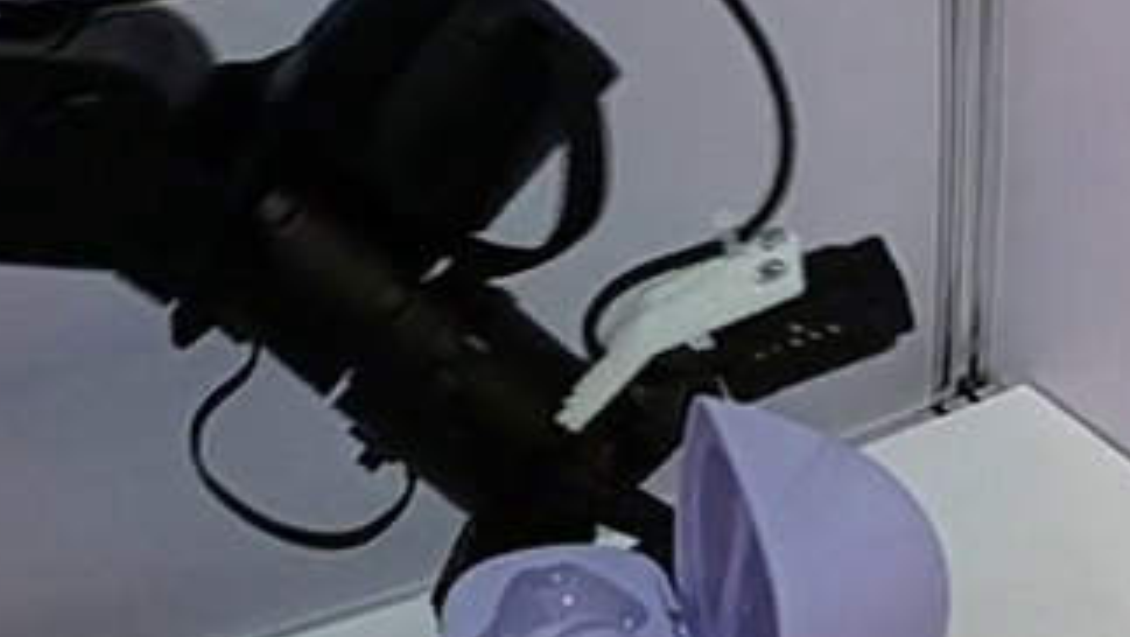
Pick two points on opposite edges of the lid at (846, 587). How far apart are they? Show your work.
Actual size ~ 2.0 cm
Edges: (691, 624), (943, 565)
Size in pixels = sqrt((943 - 691)**2 + (624 - 565)**2) = 259 px
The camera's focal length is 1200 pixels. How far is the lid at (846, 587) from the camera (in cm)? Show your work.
Distance = focal length * actual size / size in pixels = 1200 * 2.0 / 259 = 9.3 cm
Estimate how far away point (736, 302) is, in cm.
30.2
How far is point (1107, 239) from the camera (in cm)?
67.3
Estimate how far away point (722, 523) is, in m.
0.093
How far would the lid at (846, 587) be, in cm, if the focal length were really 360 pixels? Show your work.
Distance = focal length * actual size / size in pixels = 360 * 2.0 / 259 = 2.8 cm
